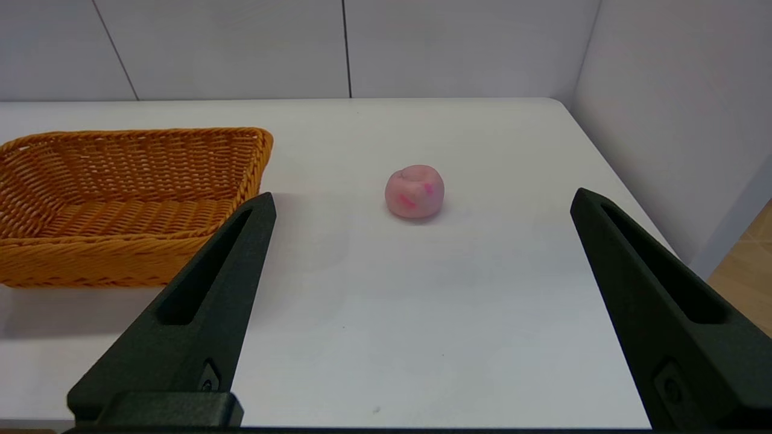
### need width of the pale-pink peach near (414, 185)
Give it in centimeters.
I'd say 6.1 cm.

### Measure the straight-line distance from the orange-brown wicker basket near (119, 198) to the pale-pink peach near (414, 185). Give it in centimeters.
~35.2 cm

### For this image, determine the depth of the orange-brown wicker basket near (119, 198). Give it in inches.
18.1 in from the camera.

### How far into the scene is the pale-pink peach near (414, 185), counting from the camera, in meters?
Somewhere near 0.393 m.

